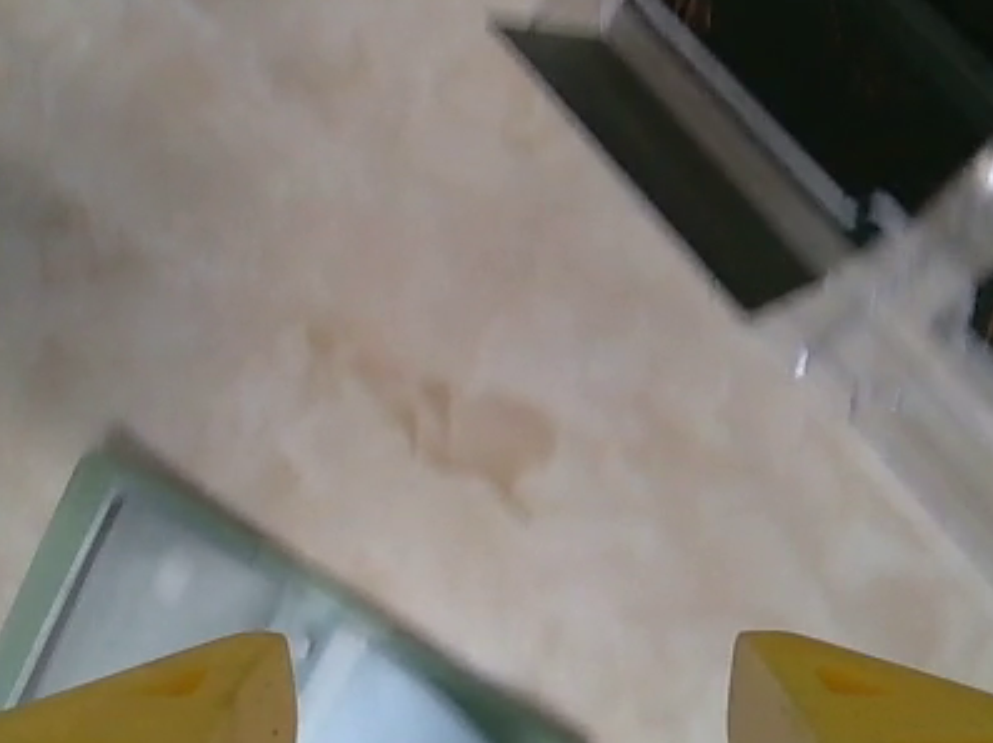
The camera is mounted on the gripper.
<question>Is the thin black credit card at 824,53 leftward or rightward of the gripper?</question>
<answer>right</answer>
<question>How far back from the lens is the thin black credit card at 824,53?</question>
<answer>about 18.4 centimeters</answer>
<question>Need the vertical delta between the gripper's pointing axis and the thin black credit card at 824,53 in gripper coordinates.</question>
<answer>3.5 centimeters up</answer>
